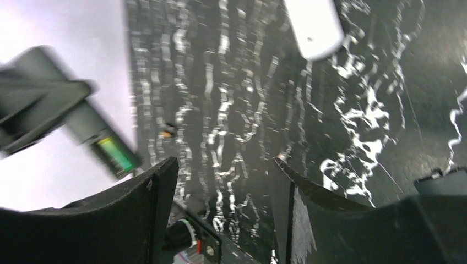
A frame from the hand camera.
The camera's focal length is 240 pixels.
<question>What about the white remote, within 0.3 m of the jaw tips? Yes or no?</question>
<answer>yes</answer>
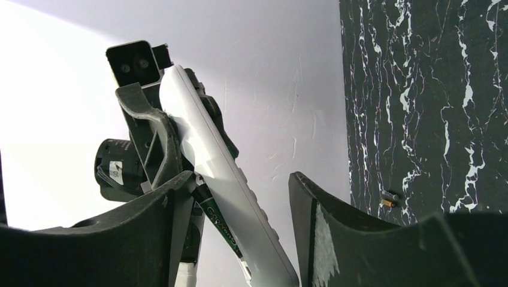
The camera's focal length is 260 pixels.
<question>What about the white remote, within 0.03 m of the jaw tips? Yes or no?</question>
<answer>no</answer>
